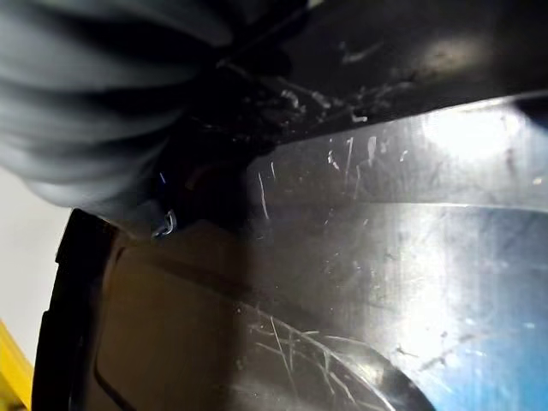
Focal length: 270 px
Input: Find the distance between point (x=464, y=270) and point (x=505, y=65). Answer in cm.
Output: I get 5.1cm.
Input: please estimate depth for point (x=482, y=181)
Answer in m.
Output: Roughly 0.072m from the viewpoint.
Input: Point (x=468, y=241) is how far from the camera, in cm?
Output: Looks like 7.3cm.
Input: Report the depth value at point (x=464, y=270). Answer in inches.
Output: Depth: 2.9in.
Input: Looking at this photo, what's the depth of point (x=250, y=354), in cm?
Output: Its depth is about 10.3cm.
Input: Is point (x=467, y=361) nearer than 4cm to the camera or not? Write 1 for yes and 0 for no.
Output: 0
